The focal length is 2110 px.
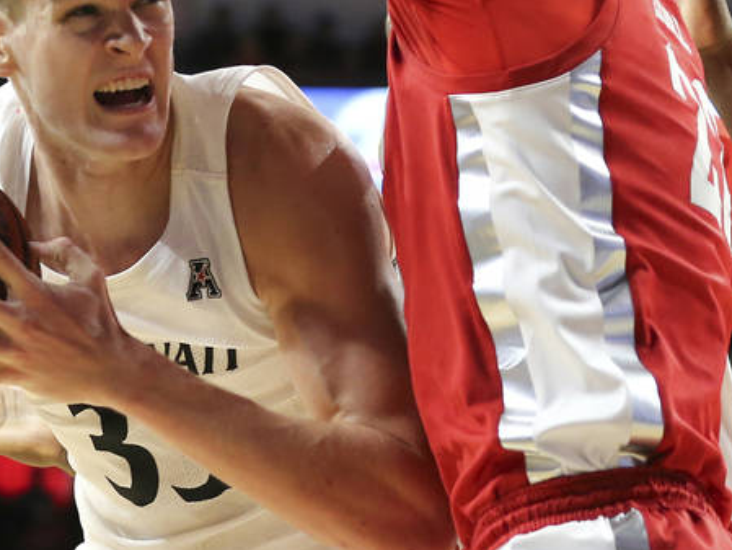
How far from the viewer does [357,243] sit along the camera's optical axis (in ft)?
11.2

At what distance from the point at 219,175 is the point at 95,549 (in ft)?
2.52

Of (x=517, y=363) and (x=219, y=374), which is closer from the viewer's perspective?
(x=517, y=363)

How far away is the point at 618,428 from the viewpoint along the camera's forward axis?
2751 millimetres

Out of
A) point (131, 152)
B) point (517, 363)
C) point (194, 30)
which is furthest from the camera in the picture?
point (194, 30)

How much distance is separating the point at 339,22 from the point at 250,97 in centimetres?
1495

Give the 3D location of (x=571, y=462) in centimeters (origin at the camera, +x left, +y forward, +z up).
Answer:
(-27, 277, -24)

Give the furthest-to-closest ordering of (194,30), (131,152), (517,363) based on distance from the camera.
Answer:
(194,30)
(131,152)
(517,363)

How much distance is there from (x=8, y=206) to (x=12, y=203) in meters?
0.05

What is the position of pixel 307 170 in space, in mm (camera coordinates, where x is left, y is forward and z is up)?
(98, 3519, 174)

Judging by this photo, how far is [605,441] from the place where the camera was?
2.76 meters

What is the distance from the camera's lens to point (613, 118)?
286cm

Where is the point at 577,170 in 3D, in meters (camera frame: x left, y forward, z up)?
(-0.28, 2.82, 0.14)

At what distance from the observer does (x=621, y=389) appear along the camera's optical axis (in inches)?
109

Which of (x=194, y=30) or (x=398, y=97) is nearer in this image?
(x=398, y=97)

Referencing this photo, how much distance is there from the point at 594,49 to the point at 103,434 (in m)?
1.23

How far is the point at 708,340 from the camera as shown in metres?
2.90

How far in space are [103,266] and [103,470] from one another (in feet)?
1.26

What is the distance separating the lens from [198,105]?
143 inches

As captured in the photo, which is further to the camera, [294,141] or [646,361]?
[294,141]

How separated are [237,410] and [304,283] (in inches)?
18.2

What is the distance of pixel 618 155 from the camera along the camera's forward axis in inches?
112

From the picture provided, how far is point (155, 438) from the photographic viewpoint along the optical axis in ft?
11.7
